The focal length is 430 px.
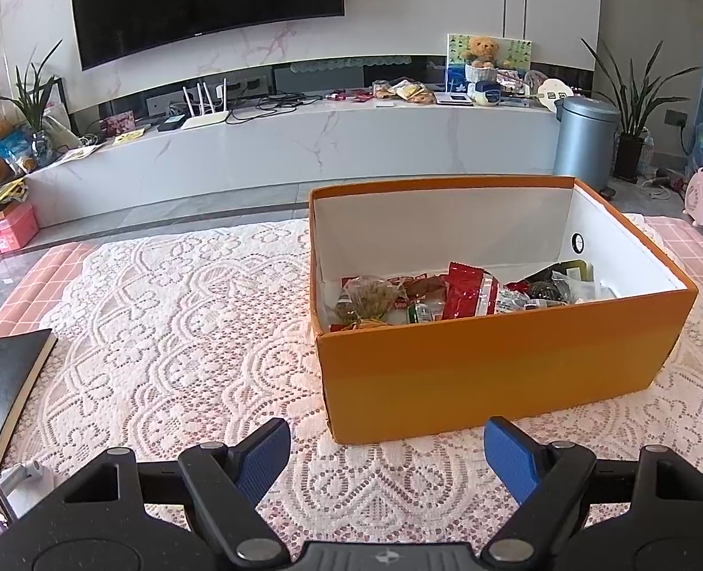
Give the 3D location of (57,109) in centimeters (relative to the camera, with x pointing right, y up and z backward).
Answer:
(-145.9, 89.5, -162.0)

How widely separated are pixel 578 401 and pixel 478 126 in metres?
1.530

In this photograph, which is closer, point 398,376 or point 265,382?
point 398,376

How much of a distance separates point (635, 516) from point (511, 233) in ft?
1.406

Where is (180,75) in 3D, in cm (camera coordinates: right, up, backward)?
(-77.0, 94.4, -165.0)

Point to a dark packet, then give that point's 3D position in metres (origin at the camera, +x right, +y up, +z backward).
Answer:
[561, 284], at (0.197, 0.003, -0.373)

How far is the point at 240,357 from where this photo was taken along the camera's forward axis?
0.393m

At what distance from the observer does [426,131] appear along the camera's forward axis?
1632 millimetres

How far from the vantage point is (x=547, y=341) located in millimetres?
259

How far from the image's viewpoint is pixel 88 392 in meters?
0.365

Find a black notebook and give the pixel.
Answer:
(6, 376)

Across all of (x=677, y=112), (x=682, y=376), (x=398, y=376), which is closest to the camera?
(x=398, y=376)

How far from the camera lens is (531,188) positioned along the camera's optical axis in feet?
1.390

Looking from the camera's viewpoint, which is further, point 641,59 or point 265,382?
point 641,59

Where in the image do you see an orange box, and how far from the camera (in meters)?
[489, 365], 0.266 meters

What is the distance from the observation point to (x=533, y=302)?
0.345 m

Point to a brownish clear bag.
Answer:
(365, 299)

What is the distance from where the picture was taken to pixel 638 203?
1525 millimetres

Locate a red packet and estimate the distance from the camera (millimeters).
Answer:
(469, 299), 375 millimeters

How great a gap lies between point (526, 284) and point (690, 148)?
2.427m

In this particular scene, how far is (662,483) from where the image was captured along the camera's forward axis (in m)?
0.066

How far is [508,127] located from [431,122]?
322mm
